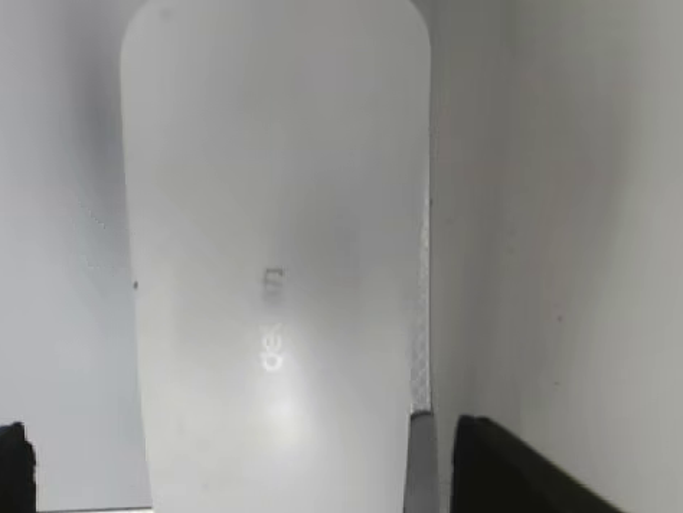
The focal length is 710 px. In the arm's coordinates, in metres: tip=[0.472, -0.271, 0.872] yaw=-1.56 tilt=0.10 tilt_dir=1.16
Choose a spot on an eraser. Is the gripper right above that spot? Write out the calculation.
Eraser: pixel (281, 274)
Going straight down, the gripper lands at: (253, 359)
Offset right in the picture ~ 0.005 m
Offset up in the picture ~ 0.020 m
Picture right, in the arm's axes = (cos(yaw), sin(yaw)) = (cos(-1.56), sin(-1.56)) = (0.011, -1.000)
Picture up, in the arm's axes = (-sin(yaw), cos(yaw)) = (1.000, 0.011)
Move = offset right * picture right + offset up * picture up = 0.005 * (0.011, -1.000) + 0.020 * (1.000, 0.011) = (0.020, -0.005) m
New position = tip + move = (0.472, -0.271) + (0.020, -0.005) = (0.492, -0.276) m
Length of the move = sqrt(0.020**2 + (-0.005)**2) = 0.021 m
Lined up (within 0.02 m)? 0.021 >= 0.02, so no
